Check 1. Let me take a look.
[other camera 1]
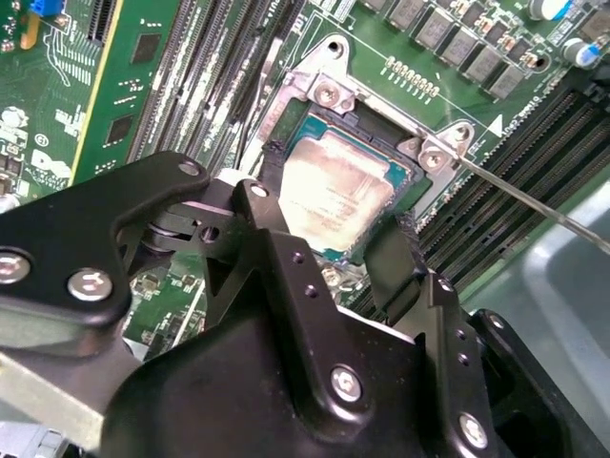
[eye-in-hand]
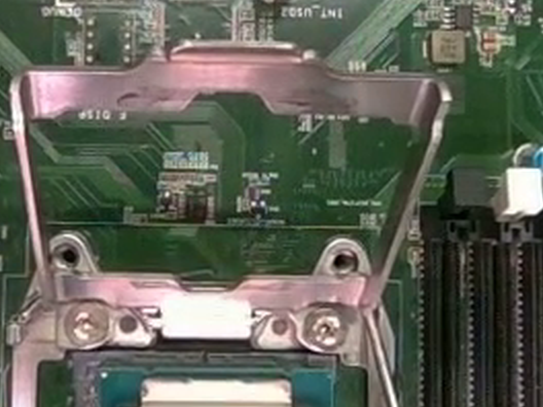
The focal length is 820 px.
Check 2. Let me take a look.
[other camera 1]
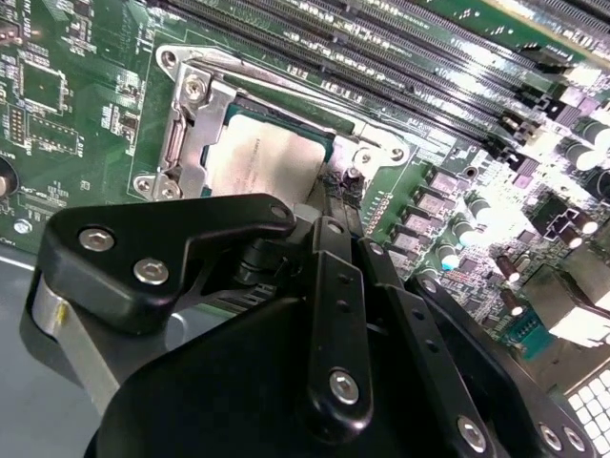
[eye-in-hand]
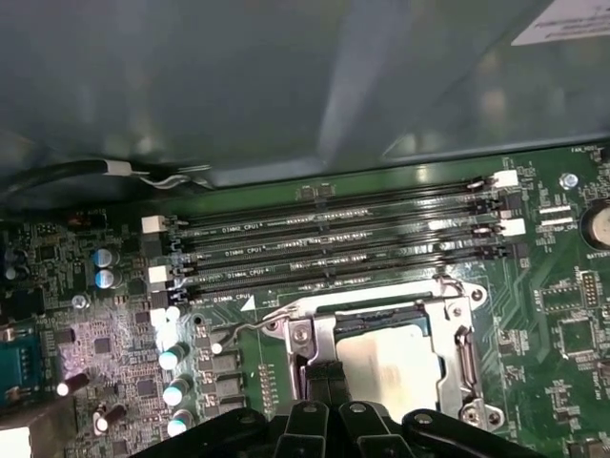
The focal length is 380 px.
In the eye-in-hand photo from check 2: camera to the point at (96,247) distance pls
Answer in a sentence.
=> It's about 16.6 centimetres away.
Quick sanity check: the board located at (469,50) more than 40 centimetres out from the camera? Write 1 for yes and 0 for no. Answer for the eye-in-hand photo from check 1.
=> 0
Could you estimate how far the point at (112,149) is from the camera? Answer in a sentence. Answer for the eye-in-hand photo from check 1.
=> It's about 16.3 centimetres away.
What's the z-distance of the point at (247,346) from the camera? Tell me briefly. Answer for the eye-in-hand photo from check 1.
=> Estimated at 16.1 centimetres.
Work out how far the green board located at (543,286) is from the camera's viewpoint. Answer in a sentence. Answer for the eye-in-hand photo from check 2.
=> I'd estimate 17.3 centimetres.
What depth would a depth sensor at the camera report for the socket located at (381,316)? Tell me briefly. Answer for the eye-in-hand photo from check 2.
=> Around 16.6 centimetres.
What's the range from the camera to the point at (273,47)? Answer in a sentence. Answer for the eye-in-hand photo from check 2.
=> That's 6.7 centimetres.
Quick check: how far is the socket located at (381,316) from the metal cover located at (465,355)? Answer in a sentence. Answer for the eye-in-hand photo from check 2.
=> My estimate is 4.0 centimetres.
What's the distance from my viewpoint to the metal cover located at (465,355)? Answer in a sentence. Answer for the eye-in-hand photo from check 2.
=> It's 16.4 centimetres away.
